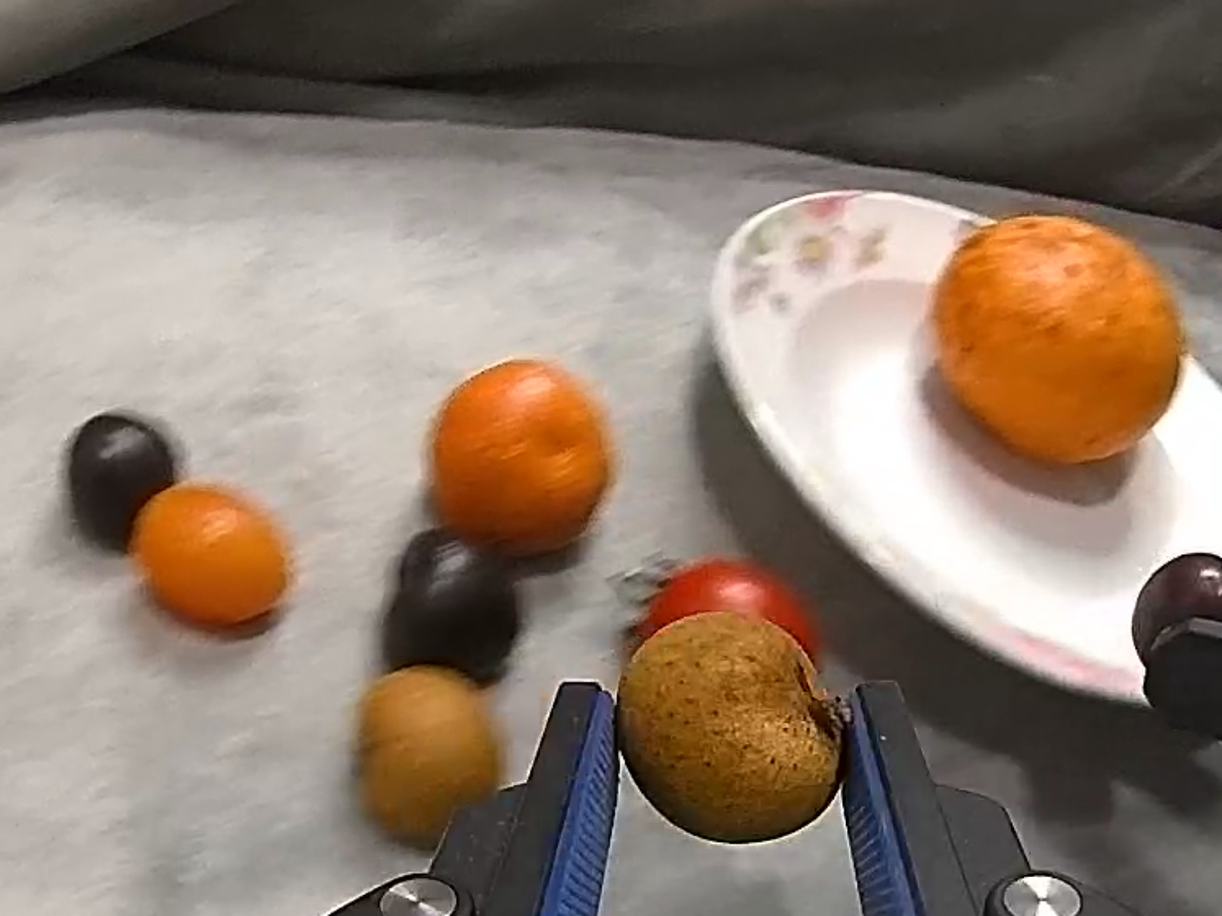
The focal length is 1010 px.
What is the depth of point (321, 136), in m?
0.270
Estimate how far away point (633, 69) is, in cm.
32.1
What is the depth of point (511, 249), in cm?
26.4
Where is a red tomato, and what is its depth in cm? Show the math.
Pixel: (745, 581)
Edge pixels: (652, 598), (809, 614)
Apparent size = sqrt((809 - 652)**2 + (614 - 598)**2) = 158 px
True size ~ 2.9 cm
Distance = focal length * true size / apparent size = 1010 * 2.9 / 158 = 18.5 cm
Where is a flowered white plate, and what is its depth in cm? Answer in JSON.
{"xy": [1036, 558], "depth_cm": 24.9}
